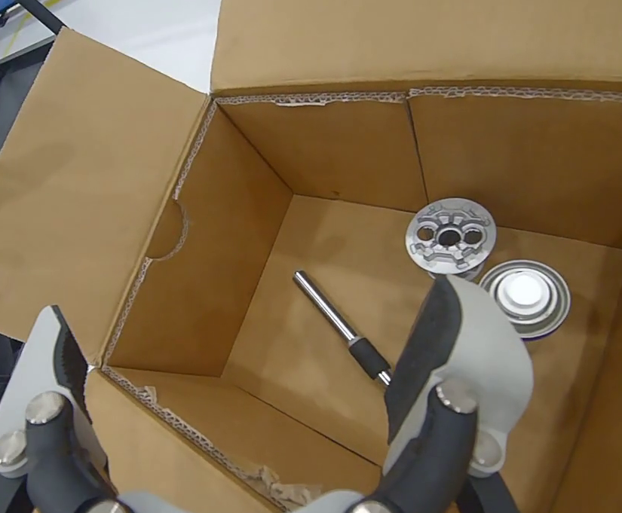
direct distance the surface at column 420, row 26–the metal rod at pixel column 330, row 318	22.9 centimeters.
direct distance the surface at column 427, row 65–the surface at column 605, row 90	8.1 centimeters.
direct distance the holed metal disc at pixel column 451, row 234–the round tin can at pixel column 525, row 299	9.3 centimeters.
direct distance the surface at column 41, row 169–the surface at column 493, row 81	28.1 centimeters.
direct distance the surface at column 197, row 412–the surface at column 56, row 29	72.8 centimeters.
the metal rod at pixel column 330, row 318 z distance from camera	33.6 centimeters.
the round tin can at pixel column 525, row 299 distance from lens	19.6 centimeters.
